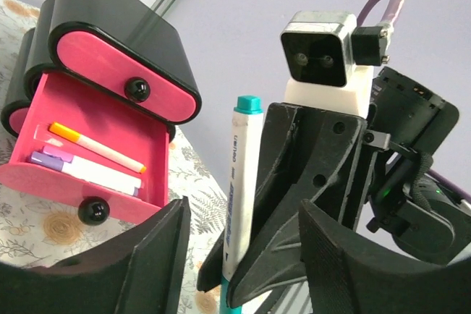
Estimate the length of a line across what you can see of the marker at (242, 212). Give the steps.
Real size ≈ 1.2 cm
Opposite edges: (227, 211), (252, 213)
Size in the image = √((252 - 227)² + (213 - 211)²) = 25 px
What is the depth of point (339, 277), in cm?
8.1
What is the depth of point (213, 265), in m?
0.159
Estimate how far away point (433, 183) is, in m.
0.286
